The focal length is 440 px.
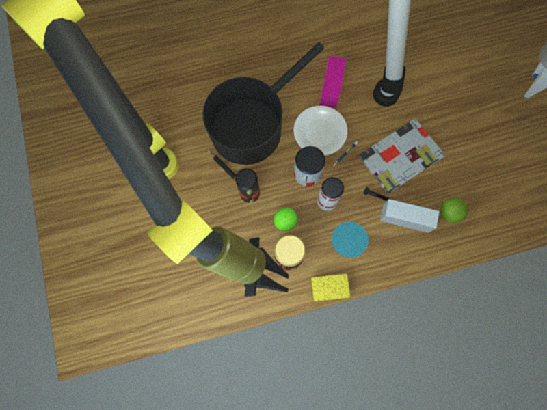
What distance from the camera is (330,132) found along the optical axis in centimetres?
120.1

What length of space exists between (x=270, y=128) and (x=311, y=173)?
8.64 inches

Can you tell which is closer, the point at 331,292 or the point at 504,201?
the point at 331,292

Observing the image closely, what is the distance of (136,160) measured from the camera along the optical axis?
0.59 meters

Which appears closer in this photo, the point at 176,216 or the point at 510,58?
the point at 176,216

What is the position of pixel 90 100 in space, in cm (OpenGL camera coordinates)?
(-23.3, 13.4, -56.2)

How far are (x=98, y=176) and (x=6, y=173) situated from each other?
50.28 inches

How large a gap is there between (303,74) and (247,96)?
0.571ft

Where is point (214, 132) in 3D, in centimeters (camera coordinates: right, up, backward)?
(-16.2, 19.7, -120.5)

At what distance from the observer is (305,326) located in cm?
195.6

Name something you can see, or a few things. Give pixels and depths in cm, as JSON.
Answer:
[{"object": "coaster", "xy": [349, 239], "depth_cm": 112.9}, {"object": "marker", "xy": [223, 165], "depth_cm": 117.1}, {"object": "can", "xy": [289, 252], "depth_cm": 101.7}, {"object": "bolt", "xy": [375, 194], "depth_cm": 114.6}]

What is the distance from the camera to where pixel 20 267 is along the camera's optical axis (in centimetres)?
203.7

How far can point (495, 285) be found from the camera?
1987mm

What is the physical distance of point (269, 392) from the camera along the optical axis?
6.208 feet

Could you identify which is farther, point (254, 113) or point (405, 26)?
point (254, 113)

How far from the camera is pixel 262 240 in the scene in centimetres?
113.6

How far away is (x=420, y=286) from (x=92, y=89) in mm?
1765

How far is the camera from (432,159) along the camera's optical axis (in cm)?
117.2
